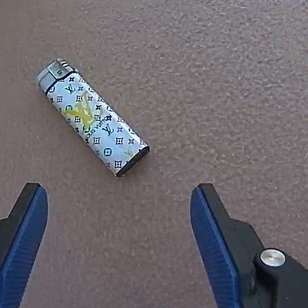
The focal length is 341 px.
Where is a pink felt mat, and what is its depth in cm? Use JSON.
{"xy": [226, 30], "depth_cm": 19.2}
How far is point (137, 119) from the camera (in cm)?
18.7
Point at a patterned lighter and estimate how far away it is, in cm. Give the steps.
Position in the image: (92, 125)
Edges: (74, 130), (105, 101)
Size in the image = √((105 - 74)² + (130 - 101)²) = 42 px
Actual size ≈ 2.3 cm
Distance from the camera = focal length × actual size / size in the image = 341 × 2.3 / 42 = 18.7 cm
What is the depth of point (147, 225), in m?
0.163
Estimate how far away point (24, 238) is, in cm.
8.7
